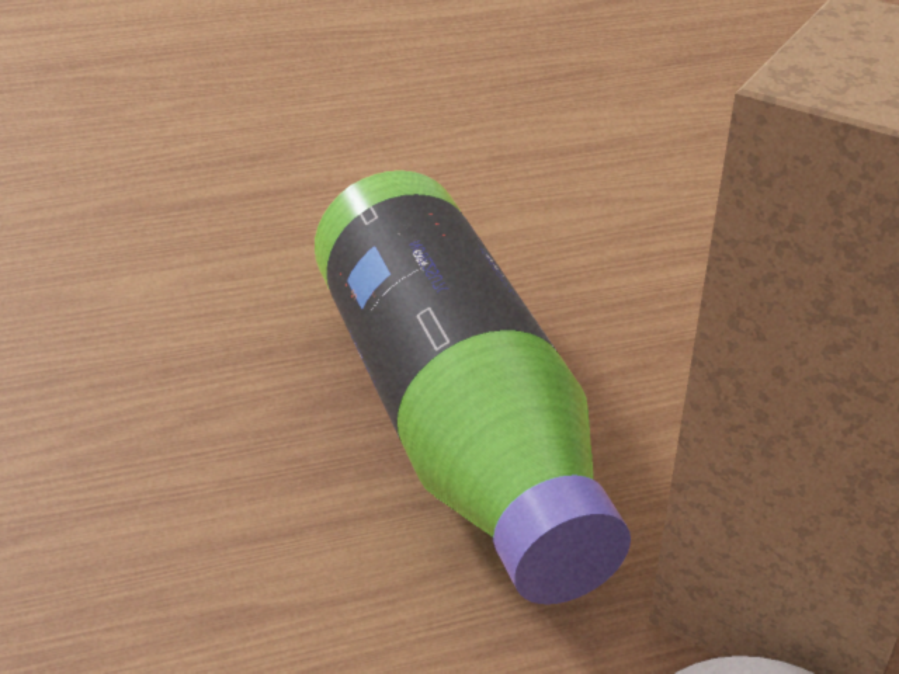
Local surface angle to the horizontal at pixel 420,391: 53°
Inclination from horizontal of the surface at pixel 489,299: 17°
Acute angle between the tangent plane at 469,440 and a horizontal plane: 48°
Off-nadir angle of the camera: 51°
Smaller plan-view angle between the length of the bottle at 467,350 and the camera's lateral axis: 70°
